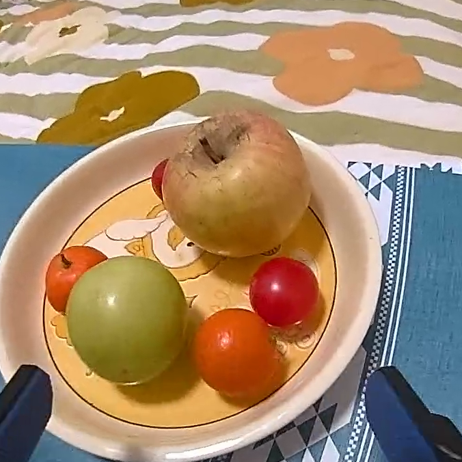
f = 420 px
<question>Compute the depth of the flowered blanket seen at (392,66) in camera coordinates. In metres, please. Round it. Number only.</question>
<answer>0.60</answer>
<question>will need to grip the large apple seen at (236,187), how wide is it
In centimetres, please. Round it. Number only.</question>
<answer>6</answer>
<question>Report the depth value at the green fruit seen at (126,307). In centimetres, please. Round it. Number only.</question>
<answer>16</answer>
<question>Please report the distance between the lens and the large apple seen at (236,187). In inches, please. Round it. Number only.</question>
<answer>7</answer>
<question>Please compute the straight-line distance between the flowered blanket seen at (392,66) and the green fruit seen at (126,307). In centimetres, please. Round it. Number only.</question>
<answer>65</answer>
